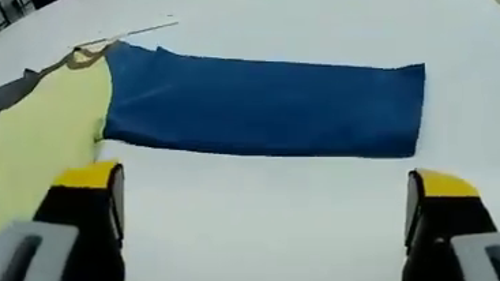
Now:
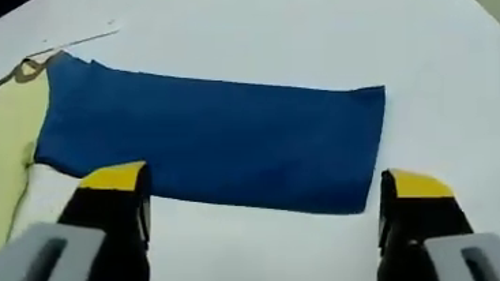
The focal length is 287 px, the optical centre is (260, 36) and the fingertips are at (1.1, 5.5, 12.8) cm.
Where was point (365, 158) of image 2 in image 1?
[411, 119]
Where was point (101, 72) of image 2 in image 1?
[166, 58]
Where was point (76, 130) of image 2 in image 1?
[146, 108]
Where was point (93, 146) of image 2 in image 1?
[164, 120]
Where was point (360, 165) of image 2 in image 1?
[407, 123]
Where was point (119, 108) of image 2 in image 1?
[187, 87]
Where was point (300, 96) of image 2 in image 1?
[351, 72]
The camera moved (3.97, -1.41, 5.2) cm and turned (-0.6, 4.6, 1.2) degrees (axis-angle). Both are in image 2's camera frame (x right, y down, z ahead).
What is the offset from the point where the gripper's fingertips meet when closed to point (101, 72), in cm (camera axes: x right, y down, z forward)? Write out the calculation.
Same point in image 1: (166, 58)
Lens distortion: too large to triangulate
Depth by eye: about 29.5 cm
Right of the camera: about -18.5 cm
Down from the camera: about 4.2 cm
From the fingertips = (right, down, depth) - fingertips = (-18.5, 4.2, 29.5) - (1.1, 5.5, 12.8) = (-19.6, -1.3, 16.7) cm
Between the fingers? no
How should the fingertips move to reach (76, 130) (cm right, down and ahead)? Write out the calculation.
Same point in image 1: (146, 108)
Lens distortion: too large to triangulate
Depth by eye: about 22.1 cm
Right of the camera: about -17.4 cm
Down from the camera: about 8.9 cm
From the fingertips = (right, down, depth) - fingertips = (-17.4, 8.9, 22.1) - (1.1, 5.5, 12.8) = (-18.5, 3.4, 9.3) cm
Between the fingers? no
